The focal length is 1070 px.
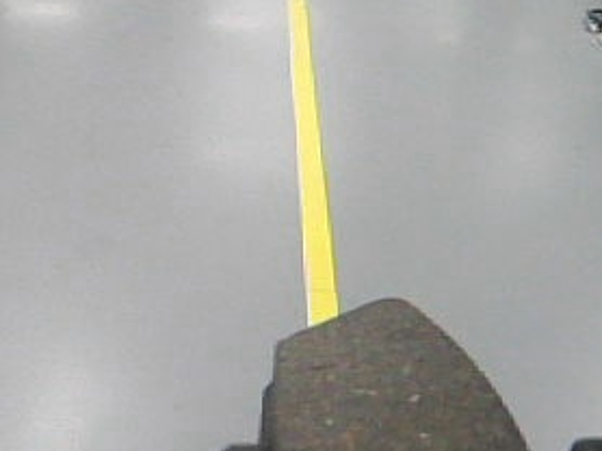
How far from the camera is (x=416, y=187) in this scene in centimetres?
231.8

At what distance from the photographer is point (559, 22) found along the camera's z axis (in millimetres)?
3341

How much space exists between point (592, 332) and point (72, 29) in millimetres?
1762

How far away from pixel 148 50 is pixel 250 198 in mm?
843

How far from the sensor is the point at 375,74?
2.864 m

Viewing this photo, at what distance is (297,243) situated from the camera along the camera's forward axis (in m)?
2.067

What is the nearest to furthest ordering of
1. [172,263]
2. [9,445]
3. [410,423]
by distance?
[410,423] < [9,445] < [172,263]

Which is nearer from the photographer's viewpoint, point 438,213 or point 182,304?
point 182,304

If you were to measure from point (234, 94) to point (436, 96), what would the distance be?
52.0cm

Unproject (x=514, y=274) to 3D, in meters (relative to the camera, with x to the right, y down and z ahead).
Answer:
(0.408, 0.094, 2.022)

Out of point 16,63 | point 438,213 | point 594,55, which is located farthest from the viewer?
point 594,55

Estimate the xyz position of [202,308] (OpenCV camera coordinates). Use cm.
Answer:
(-16.8, 14.4, 186.6)

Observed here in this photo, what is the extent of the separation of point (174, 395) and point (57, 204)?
0.645 metres

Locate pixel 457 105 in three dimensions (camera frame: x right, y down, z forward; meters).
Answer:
(0.401, -0.309, 2.722)

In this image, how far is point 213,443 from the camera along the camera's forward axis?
5.131ft

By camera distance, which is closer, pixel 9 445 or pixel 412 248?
pixel 9 445

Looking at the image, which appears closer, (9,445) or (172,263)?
(9,445)

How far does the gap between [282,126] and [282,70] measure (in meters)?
0.353

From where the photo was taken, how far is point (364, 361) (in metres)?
0.143

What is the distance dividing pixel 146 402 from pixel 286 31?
1689mm

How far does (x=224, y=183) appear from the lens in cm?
226.9

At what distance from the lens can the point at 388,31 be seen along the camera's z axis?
10.387 ft

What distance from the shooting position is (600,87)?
9.501ft
